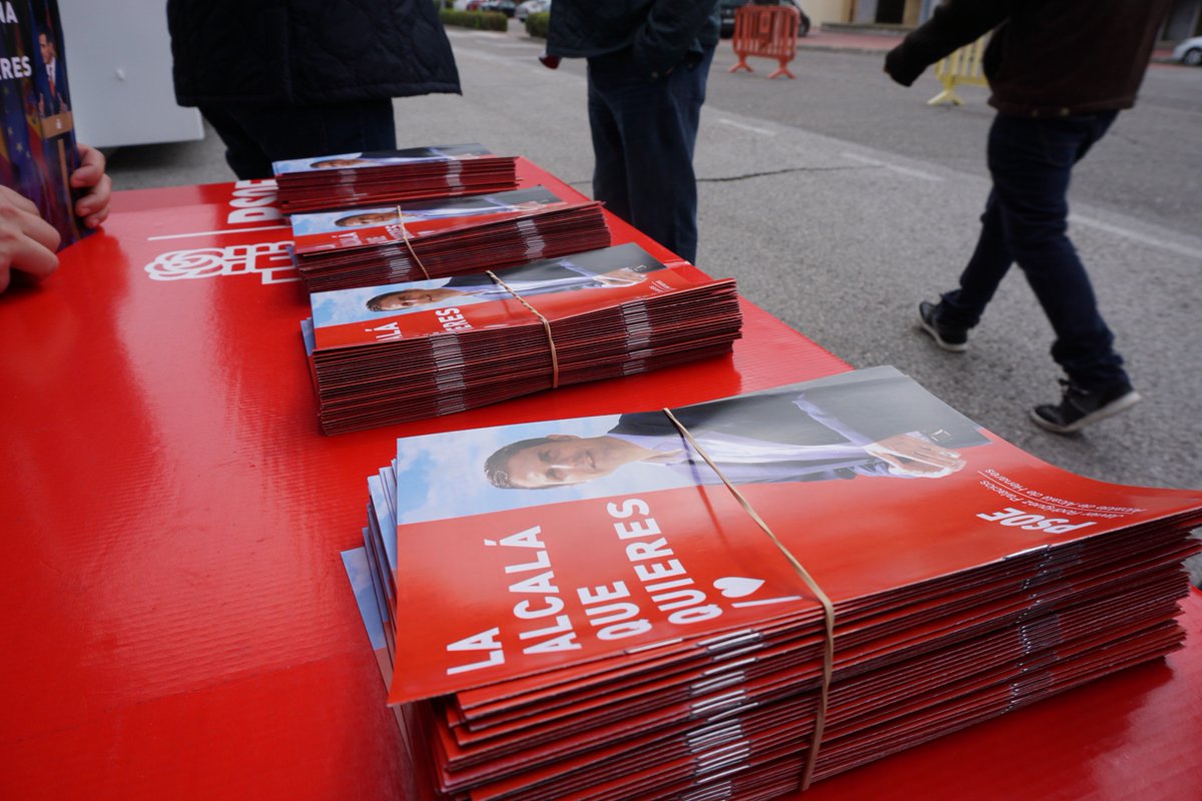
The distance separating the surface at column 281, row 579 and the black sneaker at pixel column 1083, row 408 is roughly 2.34m.
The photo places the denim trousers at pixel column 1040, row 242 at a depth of 2.79m.
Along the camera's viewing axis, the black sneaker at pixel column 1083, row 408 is 2.89m out.
